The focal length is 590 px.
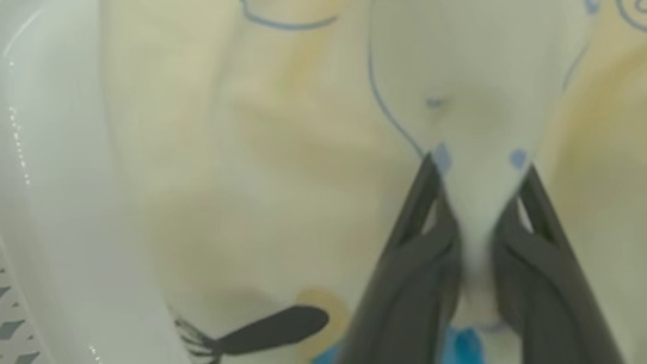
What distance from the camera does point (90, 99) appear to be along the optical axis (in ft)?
0.757

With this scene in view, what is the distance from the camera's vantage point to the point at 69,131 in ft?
0.775

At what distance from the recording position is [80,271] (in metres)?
0.255

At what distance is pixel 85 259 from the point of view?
25.3cm

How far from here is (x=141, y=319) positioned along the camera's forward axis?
260 mm

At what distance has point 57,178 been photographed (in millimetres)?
243

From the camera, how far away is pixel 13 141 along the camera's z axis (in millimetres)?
241
